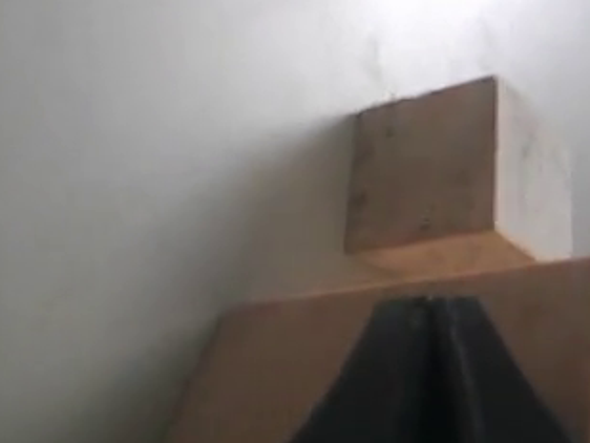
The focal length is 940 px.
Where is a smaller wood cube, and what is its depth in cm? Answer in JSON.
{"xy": [459, 174], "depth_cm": 20.6}
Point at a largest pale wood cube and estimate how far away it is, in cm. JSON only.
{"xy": [577, 323], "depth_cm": 13.1}
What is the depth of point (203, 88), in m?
0.185
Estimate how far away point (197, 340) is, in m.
0.170
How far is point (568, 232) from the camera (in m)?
0.226
